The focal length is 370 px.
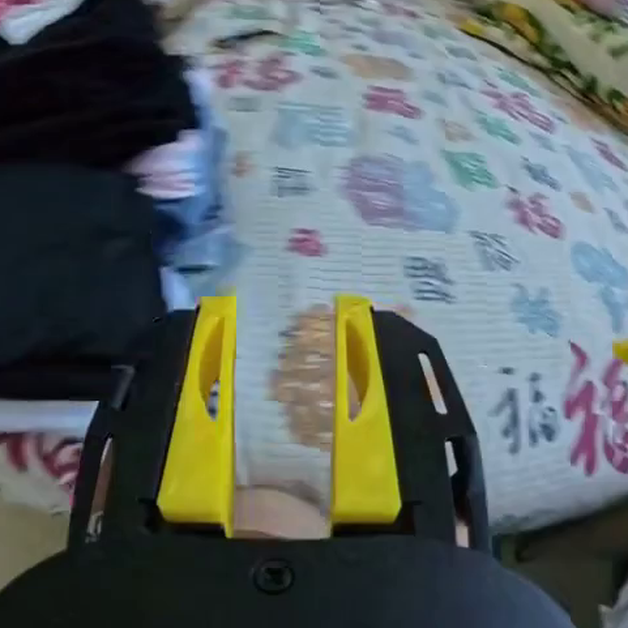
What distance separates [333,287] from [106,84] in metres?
0.391

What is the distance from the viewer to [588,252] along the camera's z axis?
2.169 feet

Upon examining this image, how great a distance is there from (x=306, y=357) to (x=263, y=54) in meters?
0.949

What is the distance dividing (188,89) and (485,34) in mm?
1682

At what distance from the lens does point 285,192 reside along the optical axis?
0.620 m

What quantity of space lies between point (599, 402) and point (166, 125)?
2.438 feet

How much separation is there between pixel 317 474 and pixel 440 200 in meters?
0.537

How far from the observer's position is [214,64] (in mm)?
860

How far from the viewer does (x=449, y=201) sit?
0.669 m

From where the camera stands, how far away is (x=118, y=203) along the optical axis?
31.3cm

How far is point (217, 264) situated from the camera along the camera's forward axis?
531 mm

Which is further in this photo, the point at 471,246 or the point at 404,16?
the point at 404,16

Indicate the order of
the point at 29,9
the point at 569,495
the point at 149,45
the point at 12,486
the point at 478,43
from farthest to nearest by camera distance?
the point at 478,43 → the point at 29,9 → the point at 569,495 → the point at 12,486 → the point at 149,45

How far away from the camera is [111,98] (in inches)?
11.46

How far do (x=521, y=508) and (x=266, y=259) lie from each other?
20.94 inches

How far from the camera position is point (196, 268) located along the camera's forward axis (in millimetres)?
512

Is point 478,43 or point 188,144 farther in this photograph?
point 478,43

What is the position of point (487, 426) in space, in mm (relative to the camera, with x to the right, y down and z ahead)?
(238, 155, 462)

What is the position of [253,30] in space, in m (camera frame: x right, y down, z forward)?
(-0.192, -0.972, 1.017)

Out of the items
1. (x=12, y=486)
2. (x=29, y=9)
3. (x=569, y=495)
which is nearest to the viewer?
(x=12, y=486)

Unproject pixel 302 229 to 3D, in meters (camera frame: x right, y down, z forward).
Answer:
(-0.018, -0.137, 0.582)

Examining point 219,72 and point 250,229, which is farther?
point 219,72

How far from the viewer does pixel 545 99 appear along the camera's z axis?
1.064 metres
